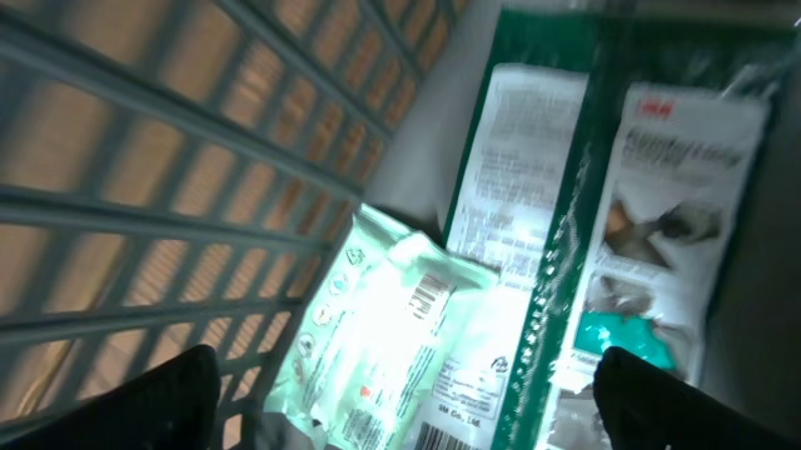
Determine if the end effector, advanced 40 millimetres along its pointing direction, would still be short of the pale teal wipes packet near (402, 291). Yep
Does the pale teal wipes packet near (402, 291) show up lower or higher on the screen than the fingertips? Higher
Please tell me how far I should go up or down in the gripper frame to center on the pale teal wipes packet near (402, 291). Down: 54 millimetres
